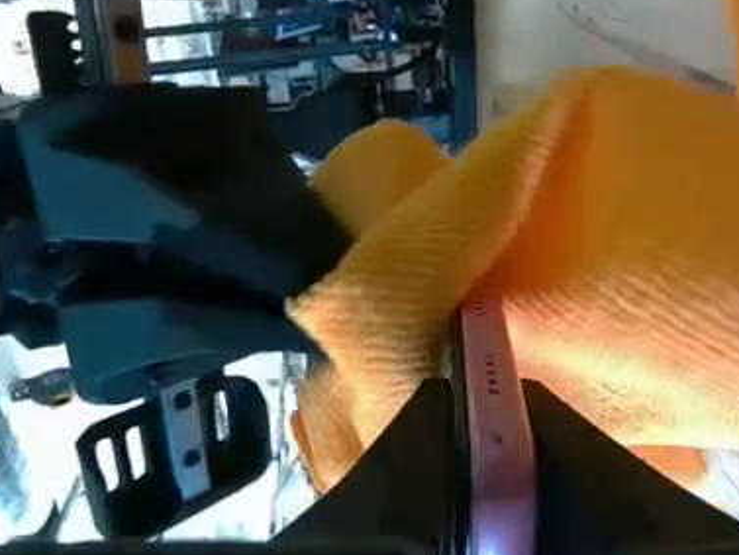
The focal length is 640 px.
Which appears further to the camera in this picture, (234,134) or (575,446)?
(234,134)

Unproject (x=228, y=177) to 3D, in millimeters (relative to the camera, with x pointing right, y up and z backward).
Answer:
(-30, 21, -139)

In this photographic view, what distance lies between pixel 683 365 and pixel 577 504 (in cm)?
6.2

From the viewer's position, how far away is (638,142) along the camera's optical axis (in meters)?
0.115

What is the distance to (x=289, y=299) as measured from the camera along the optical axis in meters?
0.127

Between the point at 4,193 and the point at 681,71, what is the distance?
0.230 m

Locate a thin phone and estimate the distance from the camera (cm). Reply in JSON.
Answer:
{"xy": [487, 469], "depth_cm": 7.3}

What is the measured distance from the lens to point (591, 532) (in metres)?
0.060

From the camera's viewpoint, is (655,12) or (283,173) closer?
(283,173)

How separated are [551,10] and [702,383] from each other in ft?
1.070

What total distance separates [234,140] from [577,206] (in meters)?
0.080

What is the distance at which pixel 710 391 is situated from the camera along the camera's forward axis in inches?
4.46

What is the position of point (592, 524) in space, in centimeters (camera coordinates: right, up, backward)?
(2.2, -2.4, -6.0)

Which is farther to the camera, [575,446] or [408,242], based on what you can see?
[408,242]

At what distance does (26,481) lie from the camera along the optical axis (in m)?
3.313

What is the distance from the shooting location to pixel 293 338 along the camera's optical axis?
0.462 feet

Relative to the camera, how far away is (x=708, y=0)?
0.213 m

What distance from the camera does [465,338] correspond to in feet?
0.330
